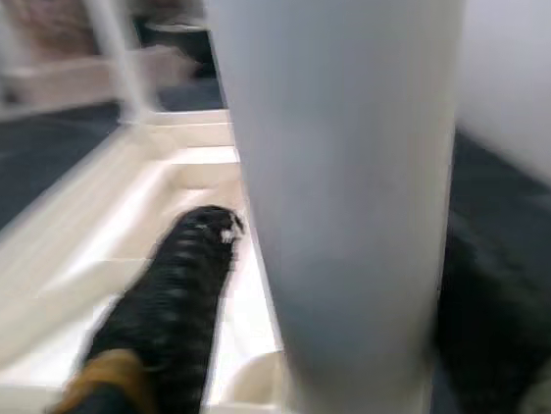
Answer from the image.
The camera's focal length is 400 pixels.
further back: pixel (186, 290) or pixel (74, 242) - Pixel (74, 242)
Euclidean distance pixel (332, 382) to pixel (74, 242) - 33.7 centimeters
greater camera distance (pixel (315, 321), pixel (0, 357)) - Pixel (0, 357)
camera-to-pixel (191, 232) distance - 8.3 centimeters
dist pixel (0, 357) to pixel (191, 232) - 26.3 centimeters
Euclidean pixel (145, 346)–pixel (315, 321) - 2.8 centimeters
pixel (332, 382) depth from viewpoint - 7.5 centimeters
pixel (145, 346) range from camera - 6.0 centimeters
